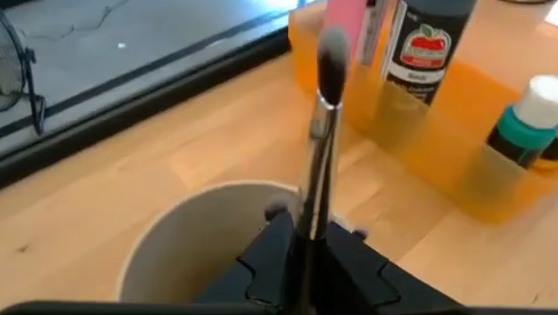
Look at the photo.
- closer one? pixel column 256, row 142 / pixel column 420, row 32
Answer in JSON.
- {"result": "pixel column 420, row 32"}
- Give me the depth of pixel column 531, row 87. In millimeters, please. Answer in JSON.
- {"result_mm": 231}
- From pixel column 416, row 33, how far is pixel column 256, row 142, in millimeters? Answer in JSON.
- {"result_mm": 154}
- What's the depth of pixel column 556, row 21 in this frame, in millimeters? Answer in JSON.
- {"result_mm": 483}
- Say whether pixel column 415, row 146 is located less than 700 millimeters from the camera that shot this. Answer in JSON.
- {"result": true}
